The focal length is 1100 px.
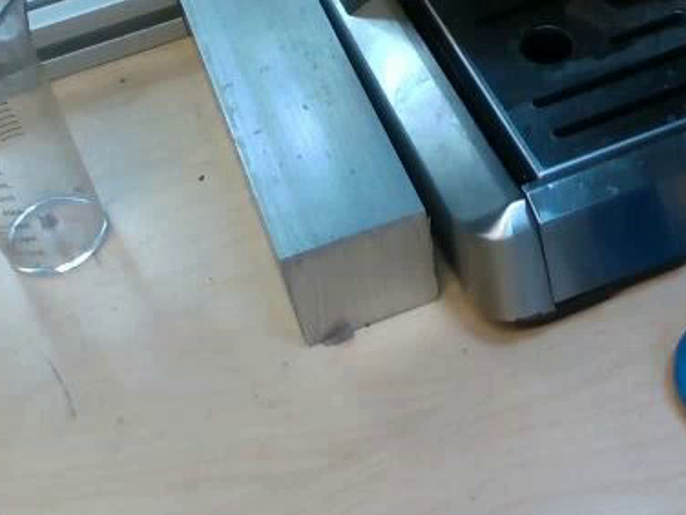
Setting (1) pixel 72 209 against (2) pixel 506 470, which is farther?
(1) pixel 72 209

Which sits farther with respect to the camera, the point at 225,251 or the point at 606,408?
the point at 225,251

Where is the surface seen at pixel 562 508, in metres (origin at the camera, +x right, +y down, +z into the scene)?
(0.069, 0.079, 0.348)

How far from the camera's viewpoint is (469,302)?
40.1cm

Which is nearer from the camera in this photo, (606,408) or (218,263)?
(606,408)

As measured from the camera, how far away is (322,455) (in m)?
0.375

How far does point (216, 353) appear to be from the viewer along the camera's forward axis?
1.340 ft

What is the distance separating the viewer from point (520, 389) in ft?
1.234

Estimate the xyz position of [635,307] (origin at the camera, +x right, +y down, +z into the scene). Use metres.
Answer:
(0.104, 0.018, 0.388)

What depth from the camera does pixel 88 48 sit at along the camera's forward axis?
20.14 inches

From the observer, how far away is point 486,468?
36.1cm

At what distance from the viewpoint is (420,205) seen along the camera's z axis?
367mm

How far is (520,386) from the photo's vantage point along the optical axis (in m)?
0.377

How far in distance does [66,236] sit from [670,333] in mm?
230

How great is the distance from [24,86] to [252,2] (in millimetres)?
104

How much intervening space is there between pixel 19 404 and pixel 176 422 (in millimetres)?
61

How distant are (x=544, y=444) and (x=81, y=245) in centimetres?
19.9

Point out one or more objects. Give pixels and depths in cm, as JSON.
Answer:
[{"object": "metal rail", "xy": [77, 22], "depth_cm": 50.5}]
